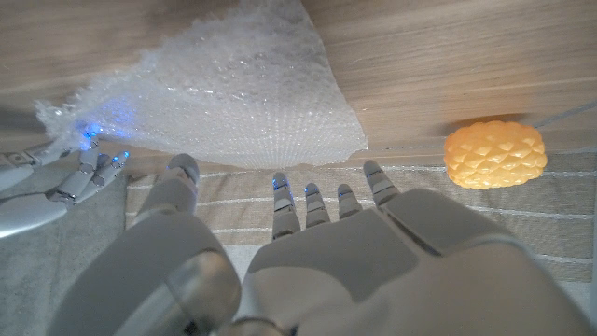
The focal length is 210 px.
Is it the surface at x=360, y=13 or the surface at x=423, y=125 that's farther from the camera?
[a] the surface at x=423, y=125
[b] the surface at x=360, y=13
[a] the surface at x=423, y=125
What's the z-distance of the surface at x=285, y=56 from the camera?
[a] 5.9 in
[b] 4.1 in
[a] 5.9 in
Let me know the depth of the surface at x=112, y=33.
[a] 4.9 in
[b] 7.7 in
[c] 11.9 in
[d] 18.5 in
[a] 4.9 in
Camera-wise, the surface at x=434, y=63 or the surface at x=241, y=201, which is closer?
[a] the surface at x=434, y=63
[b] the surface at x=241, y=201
[a] the surface at x=434, y=63
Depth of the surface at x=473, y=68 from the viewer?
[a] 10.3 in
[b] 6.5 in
[b] 6.5 in
